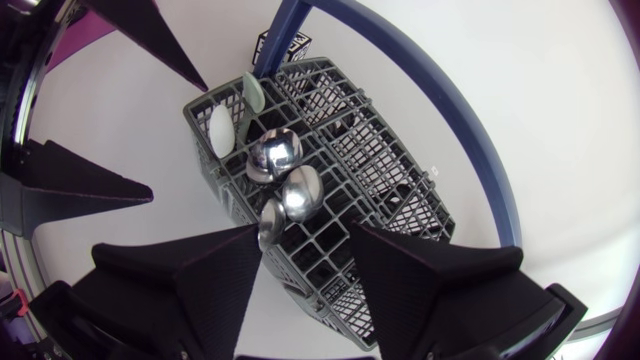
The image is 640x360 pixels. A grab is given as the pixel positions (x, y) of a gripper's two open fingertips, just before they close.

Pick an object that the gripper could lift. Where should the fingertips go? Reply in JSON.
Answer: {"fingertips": [[201, 157], [239, 124]]}

